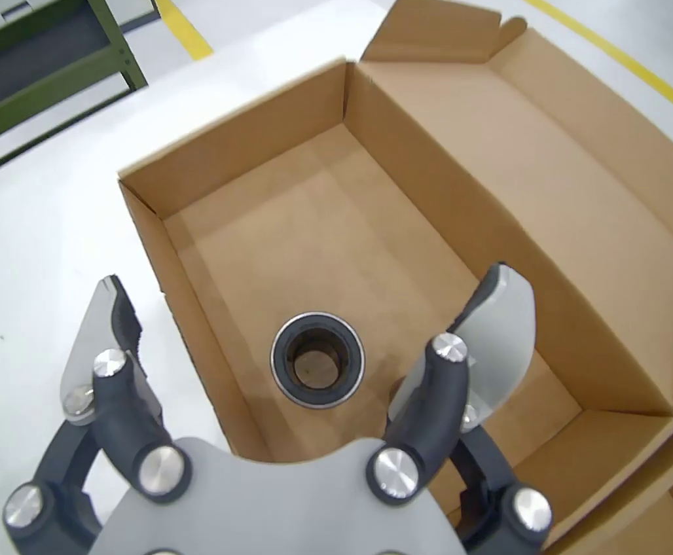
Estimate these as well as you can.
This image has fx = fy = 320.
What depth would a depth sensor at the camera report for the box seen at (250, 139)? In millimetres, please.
251 millimetres.

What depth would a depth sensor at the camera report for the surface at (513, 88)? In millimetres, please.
338 millimetres.

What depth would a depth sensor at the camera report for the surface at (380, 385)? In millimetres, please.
230 millimetres.

